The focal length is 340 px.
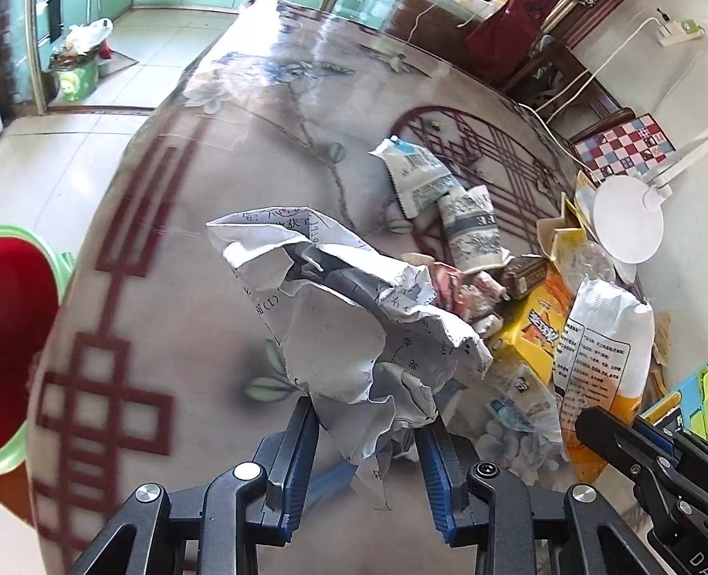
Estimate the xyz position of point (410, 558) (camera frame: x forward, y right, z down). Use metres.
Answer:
(0.176, 0.038, 0.186)

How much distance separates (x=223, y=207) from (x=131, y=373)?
135mm

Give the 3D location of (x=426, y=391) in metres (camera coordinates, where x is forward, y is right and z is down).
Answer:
(0.093, 0.021, 0.030)

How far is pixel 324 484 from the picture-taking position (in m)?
0.182

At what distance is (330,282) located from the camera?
3.72 inches

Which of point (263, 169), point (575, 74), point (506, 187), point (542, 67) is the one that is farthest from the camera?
point (542, 67)

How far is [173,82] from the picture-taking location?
1.255 meters

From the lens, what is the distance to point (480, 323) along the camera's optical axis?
229 mm

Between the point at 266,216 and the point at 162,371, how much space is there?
0.431ft

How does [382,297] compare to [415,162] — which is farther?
[415,162]

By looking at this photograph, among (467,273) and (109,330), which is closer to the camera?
(109,330)

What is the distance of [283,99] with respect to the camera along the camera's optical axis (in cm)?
31.7

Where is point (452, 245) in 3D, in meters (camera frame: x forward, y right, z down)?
(0.297, 0.089, -0.039)

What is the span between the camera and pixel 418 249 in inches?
11.56

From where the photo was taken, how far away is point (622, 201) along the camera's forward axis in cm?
45.1

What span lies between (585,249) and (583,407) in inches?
8.67

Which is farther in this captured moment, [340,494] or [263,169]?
[263,169]

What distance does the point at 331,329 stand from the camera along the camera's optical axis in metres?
0.096

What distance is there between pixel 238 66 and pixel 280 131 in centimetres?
13.3

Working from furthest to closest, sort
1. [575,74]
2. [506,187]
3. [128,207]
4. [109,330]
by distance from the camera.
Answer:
1. [575,74]
2. [506,187]
3. [128,207]
4. [109,330]

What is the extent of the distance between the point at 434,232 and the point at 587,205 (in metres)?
0.403

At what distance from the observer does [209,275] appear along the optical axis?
0.211m

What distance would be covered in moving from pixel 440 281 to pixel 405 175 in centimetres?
12.1
